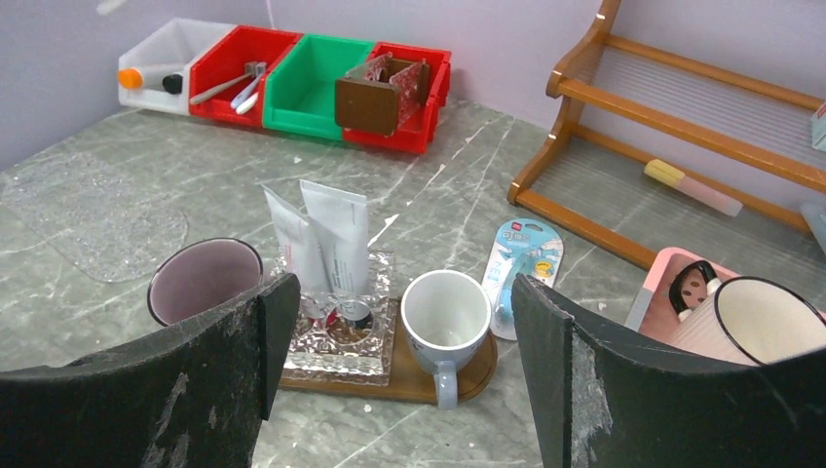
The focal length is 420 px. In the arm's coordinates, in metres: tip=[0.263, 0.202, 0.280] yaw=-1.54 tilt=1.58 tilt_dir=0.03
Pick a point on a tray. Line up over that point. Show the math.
Tray: pixel (411, 387)
Spot straight below the gripper: (409, 464)
Error right in the picture: about 0.001 m
Error up in the picture: about 0.055 m
Picture right, in the arm's axes = (cos(yaw), sin(yaw)) = (cos(-1.54), sin(-1.54)) = (0.031, -1.000)
Picture up, in the arm's axes = (-sin(yaw), cos(yaw)) = (1.000, 0.031)
Move = error right * picture right + error up * picture up = 0.001 * (0.031, -1.000) + 0.055 * (1.000, 0.031) = (0.055, 0.001) m
Target = tip + move = (0.263, 0.202) + (0.055, 0.001) = (0.318, 0.203) m
Distance to move = sqrt(0.055^2 + 0.001^2) = 0.055 m
Lined up before moving (within 0.02 m)? 0.055 >= 0.02, so no
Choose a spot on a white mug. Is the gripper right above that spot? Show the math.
White mug: pixel (445, 302)
Spot straight below the gripper: (409, 464)
Error right in the picture: about 0.029 m
Error up in the picture: about 0.109 m
Picture right, in the arm's axes = (cos(yaw), sin(yaw)) = (cos(-1.54), sin(-1.54)) = (0.031, -1.000)
Picture up, in the arm's axes = (-sin(yaw), cos(yaw)) = (1.000, 0.031)
Move = error right * picture right + error up * picture up = 0.029 * (0.031, -1.000) + 0.109 * (1.000, 0.031) = (0.110, -0.026) m
Target = tip + move = (0.263, 0.202) + (0.110, -0.026) = (0.373, 0.176) m
Distance to move = sqrt(0.110^2 + (-0.026)^2) = 0.113 m
Lined up (within 0.02 m)? 0.113 >= 0.02, so no
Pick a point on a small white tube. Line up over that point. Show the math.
Small white tube: pixel (336, 207)
Spot straight below the gripper: (409, 464)
Error right in the picture: about -0.050 m
Error up in the picture: about 0.118 m
Picture right, in the arm's axes = (cos(yaw), sin(yaw)) = (cos(-1.54), sin(-1.54)) = (0.031, -1.000)
Picture up, in the arm's axes = (-sin(yaw), cos(yaw)) = (1.000, 0.031)
Move = error right * picture right + error up * picture up = -0.050 * (0.031, -1.000) + 0.118 * (1.000, 0.031) = (0.116, 0.054) m
Target = tip + move = (0.263, 0.202) + (0.116, 0.054) = (0.379, 0.256) m
Distance to move = sqrt(0.116^2 + 0.054^2) = 0.128 m
Lined up before moving (within 0.02 m)? 0.128 >= 0.02, so no
